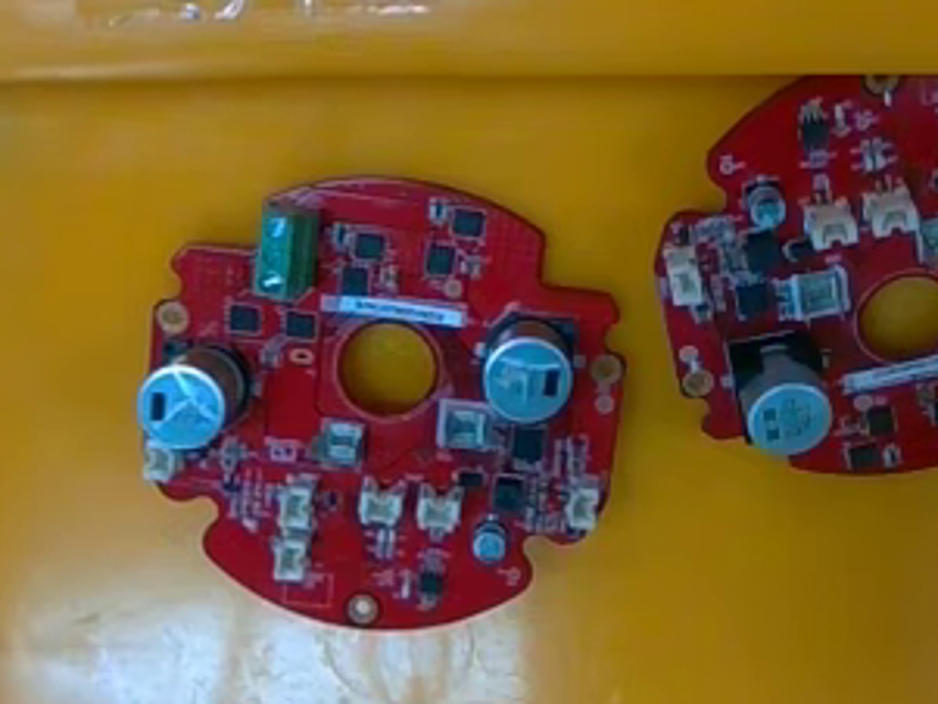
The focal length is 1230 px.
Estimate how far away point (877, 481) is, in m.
0.253
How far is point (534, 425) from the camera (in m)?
0.238
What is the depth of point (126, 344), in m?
0.242
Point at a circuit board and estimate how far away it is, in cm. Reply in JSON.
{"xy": [300, 493], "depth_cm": 23.6}
